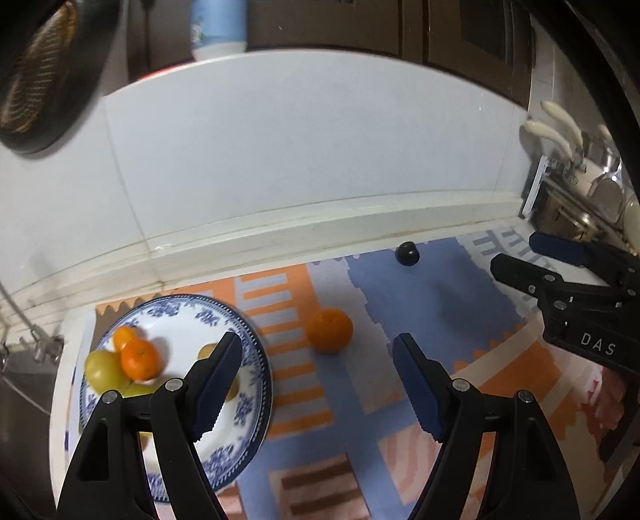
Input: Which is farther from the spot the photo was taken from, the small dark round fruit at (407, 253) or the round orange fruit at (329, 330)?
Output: small dark round fruit
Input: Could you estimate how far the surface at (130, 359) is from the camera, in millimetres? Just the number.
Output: 160
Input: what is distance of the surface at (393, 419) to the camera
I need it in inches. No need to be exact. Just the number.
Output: 6
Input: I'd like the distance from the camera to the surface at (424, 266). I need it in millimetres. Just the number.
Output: 295
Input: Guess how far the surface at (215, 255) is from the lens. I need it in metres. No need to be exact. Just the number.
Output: 0.28
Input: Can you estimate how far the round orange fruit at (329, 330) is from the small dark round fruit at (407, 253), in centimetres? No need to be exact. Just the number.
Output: 15
